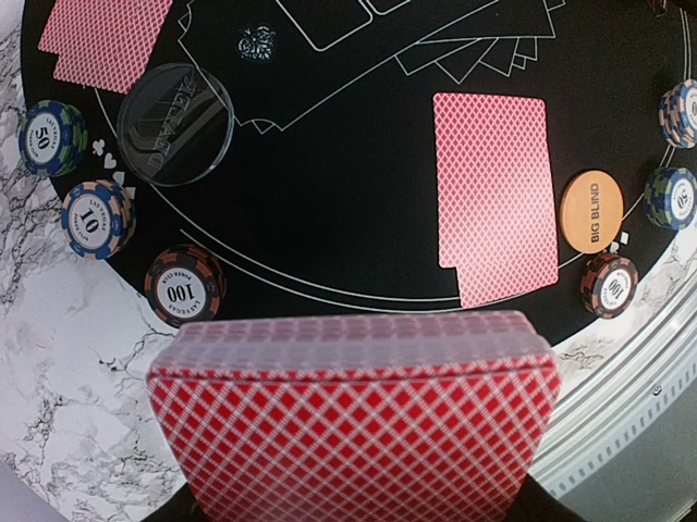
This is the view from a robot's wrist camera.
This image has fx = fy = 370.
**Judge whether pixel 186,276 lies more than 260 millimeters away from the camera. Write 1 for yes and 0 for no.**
0

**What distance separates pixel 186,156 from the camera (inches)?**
Its depth is about 6.1 inches.

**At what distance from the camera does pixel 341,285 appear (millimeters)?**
I'd say 185 millimeters.

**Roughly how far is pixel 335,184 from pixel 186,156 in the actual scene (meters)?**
About 0.073 meters.

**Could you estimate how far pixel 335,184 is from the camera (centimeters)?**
The camera is 17.1 centimeters from pixel 335,184.

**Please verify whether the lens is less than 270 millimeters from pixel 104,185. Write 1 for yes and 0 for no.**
1

